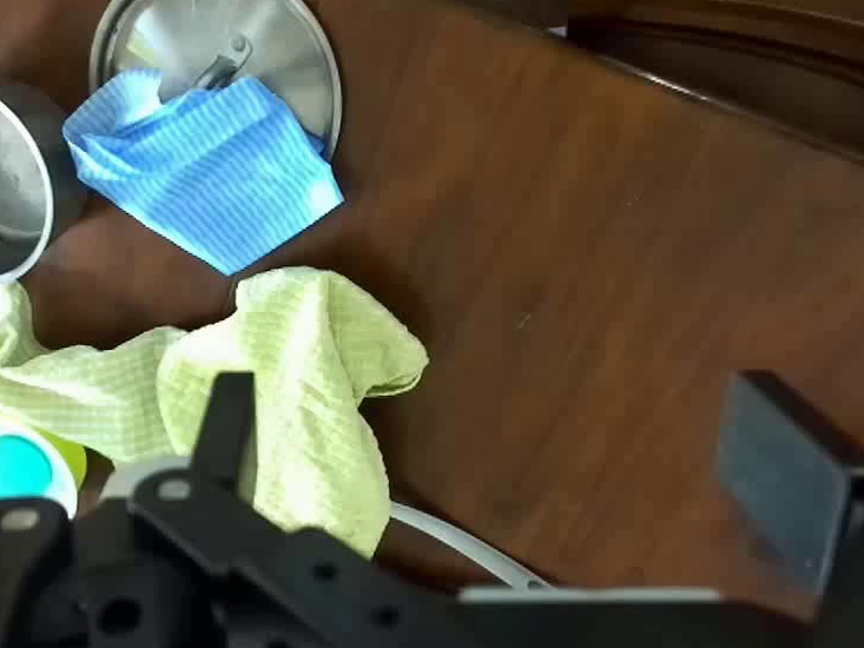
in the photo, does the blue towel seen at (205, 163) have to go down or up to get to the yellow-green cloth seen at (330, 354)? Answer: Down.
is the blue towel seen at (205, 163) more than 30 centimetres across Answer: Nope.
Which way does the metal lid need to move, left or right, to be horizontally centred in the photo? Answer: Right.
